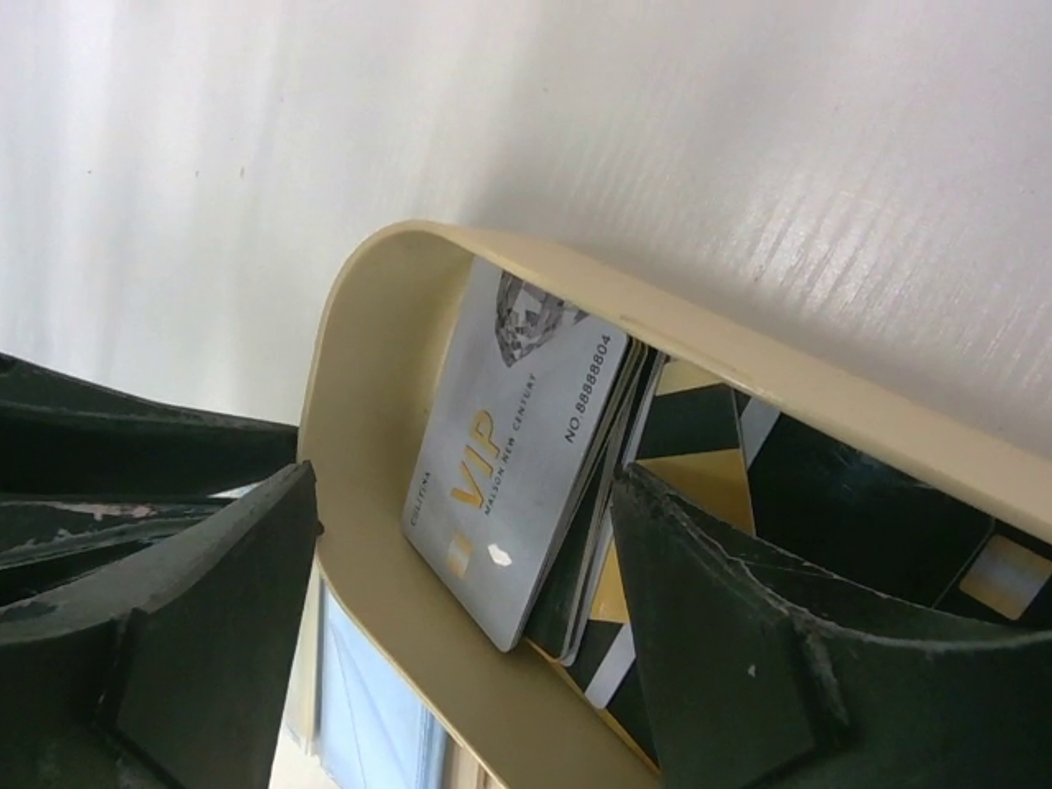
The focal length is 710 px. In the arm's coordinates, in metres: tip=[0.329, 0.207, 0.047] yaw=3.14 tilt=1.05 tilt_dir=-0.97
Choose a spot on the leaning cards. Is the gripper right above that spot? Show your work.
Leaning cards: at (516, 446)
Spot straight below the gripper: (528, 463)
Offset right in the image ≈ -0.005 m
Offset up in the image ≈ 0.003 m
Image right, in the arm's axes = (cos(yaw), sin(yaw)) = (cos(3.14), sin(3.14)) = (-1.000, 0.002)
Image up, in the arm's axes = (-sin(yaw), cos(yaw)) = (-0.002, -1.000)
Move = offset right * image right + offset up * image up = -0.005 * (-1.000, 0.002) + 0.003 * (-0.002, -1.000) = (0.005, -0.003) m
Goal = tip + move = (0.329, 0.207) + (0.005, -0.003) = (0.334, 0.204) m
Distance to move = sqrt(0.005^2 + (-0.003)^2) = 0.006 m
Lined up (within 0.02 m)? 0.006 < 0.02, so yes
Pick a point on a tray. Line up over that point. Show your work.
Tray: at (349, 352)
Spot straight below the gripper: (528, 463)
Offset right in the image ≈ -0.047 m
Offset up in the image ≈ 0.025 m
Image right, in the arm's axes = (cos(yaw), sin(yaw)) = (cos(3.14), sin(3.14)) = (-1.000, 0.002)
Image up, in the arm's axes = (-sin(yaw), cos(yaw)) = (-0.002, -1.000)
Move = offset right * image right + offset up * image up = -0.047 * (-1.000, 0.002) + 0.025 * (-0.002, -1.000) = (0.047, -0.025) m
Goal = tip + move = (0.329, 0.207) + (0.047, -0.025) = (0.376, 0.182) m
Distance to move = sqrt(0.047^2 + (-0.025)^2) = 0.053 m
Lined up before the move (within 0.02 m)? 0.053 >= 0.02, so no
